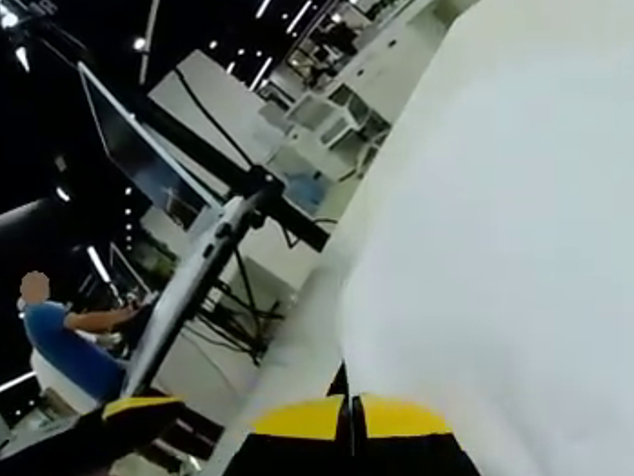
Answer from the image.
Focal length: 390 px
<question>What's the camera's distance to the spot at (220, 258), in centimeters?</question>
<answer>approx. 38.8 cm</answer>
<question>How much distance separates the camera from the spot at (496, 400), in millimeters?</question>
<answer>approx. 145 mm</answer>
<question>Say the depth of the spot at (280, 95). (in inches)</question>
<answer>approx. 199.7 in</answer>
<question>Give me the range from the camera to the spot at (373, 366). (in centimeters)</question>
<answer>approx. 24.7 cm</answer>
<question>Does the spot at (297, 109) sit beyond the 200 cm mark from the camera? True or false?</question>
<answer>true</answer>
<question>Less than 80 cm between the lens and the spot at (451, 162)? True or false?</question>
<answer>true</answer>
